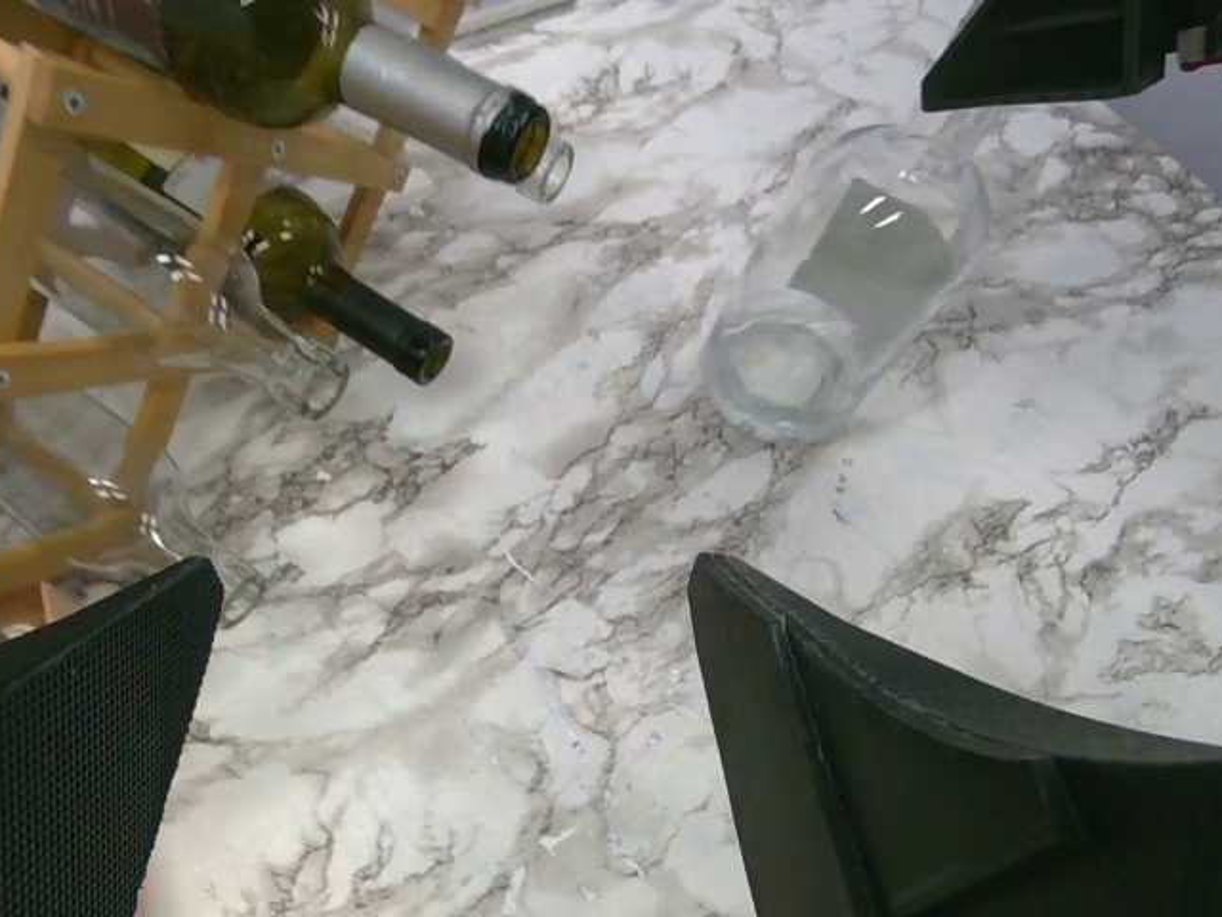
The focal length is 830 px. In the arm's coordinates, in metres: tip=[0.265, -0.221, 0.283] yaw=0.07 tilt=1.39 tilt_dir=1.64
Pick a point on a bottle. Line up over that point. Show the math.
Bottle: at (279, 58)
Where the gripper would land: (458, 798)
Gap right in the image: about -0.064 m
Gap up in the image: about 0.205 m
Image right, in the arm's axes = (cos(yaw), sin(yaw)) = (cos(0.07), sin(0.07)) = (0.998, 0.070)
Image up, in the arm's axes = (-sin(yaw), cos(yaw)) = (-0.070, 0.998)
Move = gap right * image right + gap up * image up = -0.064 * (0.998, 0.070) + 0.205 * (-0.070, 0.998) = (-0.078, 0.200) m
Goal = tip + move = (0.265, -0.221) + (-0.078, 0.200) = (0.187, -0.021) m
Length of the move = sqrt((-0.078)^2 + 0.200^2) = 0.215 m
Lined up already (within 0.02 m)? 0.215 >= 0.02, so no
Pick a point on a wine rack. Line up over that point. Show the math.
Wine rack: at (83, 94)
Where the gripper would land: (458, 798)
Gap right in the image: about -0.127 m
Gap up in the image: about 0.185 m
Image right, in the arm's axes = (cos(yaw), sin(yaw)) = (cos(0.07), sin(0.07)) = (0.998, 0.070)
Image up, in the arm's axes = (-sin(yaw), cos(yaw)) = (-0.070, 0.998)
Move = gap right * image right + gap up * image up = -0.127 * (0.998, 0.070) + 0.185 * (-0.070, 0.998) = (-0.140, 0.176) m
Goal = tip + move = (0.265, -0.221) + (-0.140, 0.176) = (0.125, -0.045) m
Length of the move = sqrt((-0.140)^2 + 0.176^2) = 0.225 m
Lined up already (within 0.02 m)? 0.225 >= 0.02, so no
